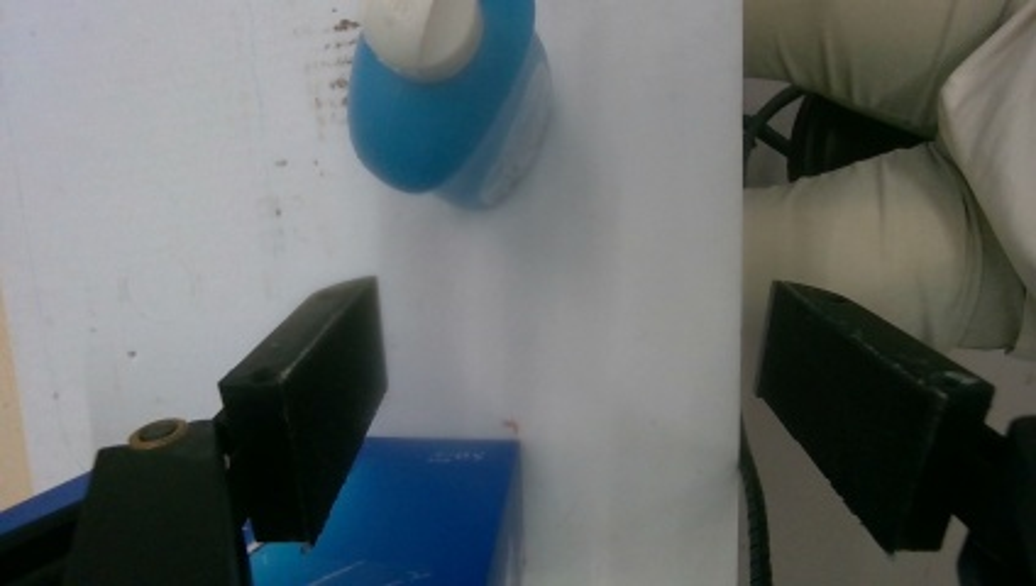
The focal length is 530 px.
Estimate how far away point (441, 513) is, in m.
0.266
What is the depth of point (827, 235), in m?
0.431
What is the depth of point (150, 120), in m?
0.346
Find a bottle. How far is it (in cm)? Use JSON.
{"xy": [450, 72], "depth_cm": 15.0}
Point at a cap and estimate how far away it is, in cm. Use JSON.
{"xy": [421, 32], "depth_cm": 13.8}
